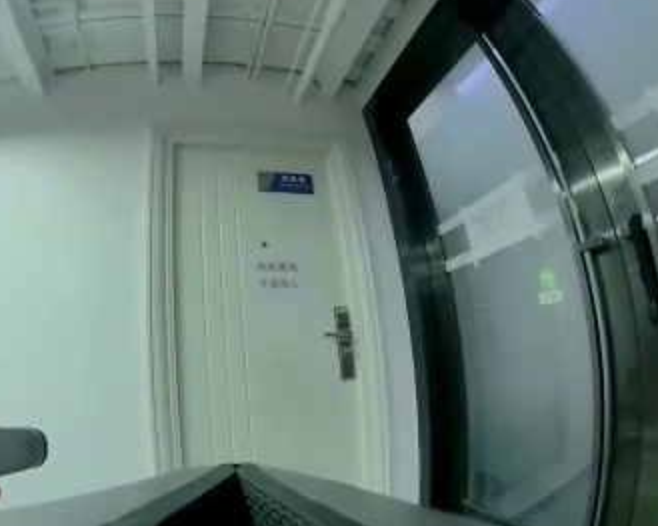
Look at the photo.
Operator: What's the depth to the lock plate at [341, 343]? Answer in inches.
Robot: roughly 54.2 inches
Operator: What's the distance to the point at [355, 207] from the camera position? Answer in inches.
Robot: roughly 62.9 inches
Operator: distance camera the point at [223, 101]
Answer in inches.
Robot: roughly 60.2 inches
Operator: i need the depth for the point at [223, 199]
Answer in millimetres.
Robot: roughly 1368 millimetres
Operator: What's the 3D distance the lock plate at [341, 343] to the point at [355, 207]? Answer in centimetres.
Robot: roughly 68.7 centimetres
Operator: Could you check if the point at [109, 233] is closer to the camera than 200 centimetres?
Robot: yes
